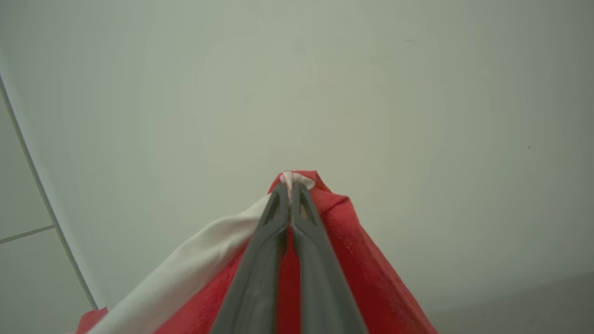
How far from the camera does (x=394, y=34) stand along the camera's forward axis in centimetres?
49.1

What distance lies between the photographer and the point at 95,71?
73.7 cm

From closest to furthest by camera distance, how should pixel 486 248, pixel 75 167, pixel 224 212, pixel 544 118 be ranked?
1. pixel 544 118
2. pixel 486 248
3. pixel 224 212
4. pixel 75 167

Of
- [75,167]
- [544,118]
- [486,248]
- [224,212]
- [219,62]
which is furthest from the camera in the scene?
[75,167]

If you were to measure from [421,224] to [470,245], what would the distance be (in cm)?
10.3

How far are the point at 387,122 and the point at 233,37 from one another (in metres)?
0.442

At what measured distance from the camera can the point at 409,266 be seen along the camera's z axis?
528mm

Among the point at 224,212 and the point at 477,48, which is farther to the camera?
the point at 224,212

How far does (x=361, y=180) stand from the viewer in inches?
21.41

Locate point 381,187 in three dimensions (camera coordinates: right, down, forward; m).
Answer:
(0.192, 0.046, 0.531)

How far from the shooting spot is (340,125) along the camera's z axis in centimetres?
54.7

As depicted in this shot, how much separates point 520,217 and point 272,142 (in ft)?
1.826

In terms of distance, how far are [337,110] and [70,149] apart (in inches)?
37.36

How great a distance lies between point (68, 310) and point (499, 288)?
4.244 ft

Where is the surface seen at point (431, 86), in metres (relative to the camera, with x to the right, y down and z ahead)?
(0.280, -0.168, 0.480)

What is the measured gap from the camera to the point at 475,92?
1.495ft

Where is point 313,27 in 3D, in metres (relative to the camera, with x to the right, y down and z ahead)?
(0.038, -0.328, 0.539)

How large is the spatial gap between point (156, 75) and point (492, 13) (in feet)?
2.745

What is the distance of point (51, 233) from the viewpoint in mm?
808

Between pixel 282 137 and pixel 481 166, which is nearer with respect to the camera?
pixel 481 166

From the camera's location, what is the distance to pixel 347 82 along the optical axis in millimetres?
532

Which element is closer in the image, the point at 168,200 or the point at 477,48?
the point at 477,48

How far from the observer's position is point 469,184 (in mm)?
475
